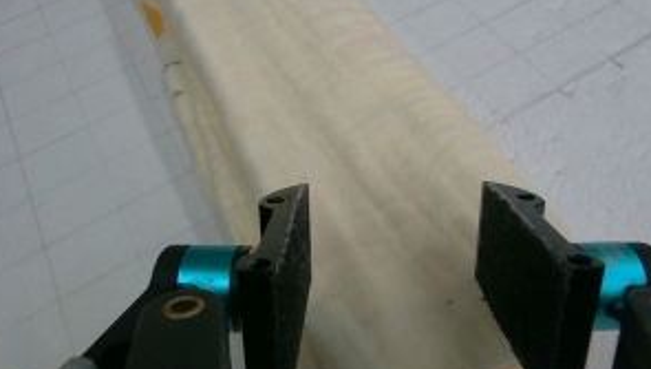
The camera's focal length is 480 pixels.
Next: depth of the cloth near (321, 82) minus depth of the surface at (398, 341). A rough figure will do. 7 centimeters.
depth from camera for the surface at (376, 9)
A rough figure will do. Its depth is about 19 centimeters.
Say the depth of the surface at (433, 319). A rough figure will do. Roughly 10 centimeters.
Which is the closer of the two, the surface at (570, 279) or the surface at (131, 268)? The surface at (570, 279) is closer.
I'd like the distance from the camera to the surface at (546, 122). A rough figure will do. That's 15 centimeters.
